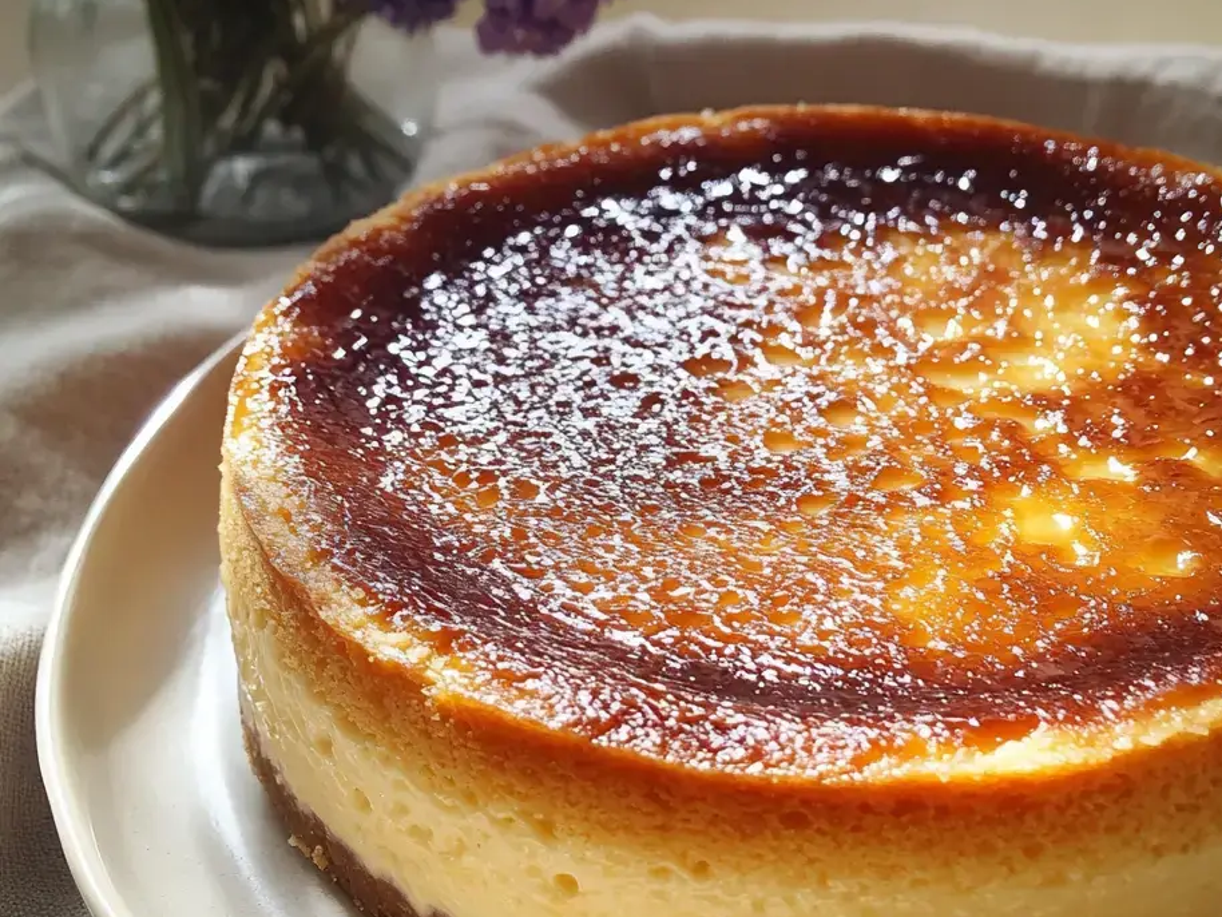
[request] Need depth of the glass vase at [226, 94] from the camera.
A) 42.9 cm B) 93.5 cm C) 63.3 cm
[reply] C
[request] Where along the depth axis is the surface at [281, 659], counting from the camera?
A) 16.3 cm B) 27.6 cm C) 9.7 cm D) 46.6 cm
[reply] D
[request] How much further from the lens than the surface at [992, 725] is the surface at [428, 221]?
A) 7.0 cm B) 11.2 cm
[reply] B
